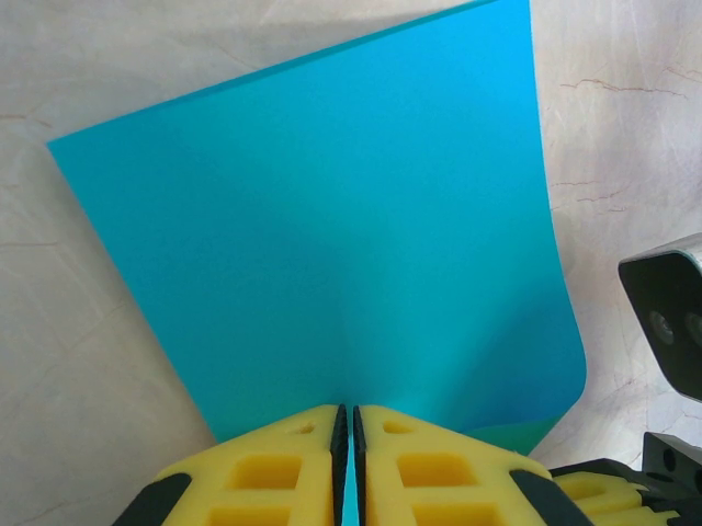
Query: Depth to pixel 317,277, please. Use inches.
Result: 3.2 in
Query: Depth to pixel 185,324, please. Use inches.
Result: 2.8 in
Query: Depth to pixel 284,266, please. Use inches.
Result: 3.1 in
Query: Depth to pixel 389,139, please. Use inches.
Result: 3.3 in
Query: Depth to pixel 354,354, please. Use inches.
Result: 3.6 in
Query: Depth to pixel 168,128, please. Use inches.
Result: 2.4 in
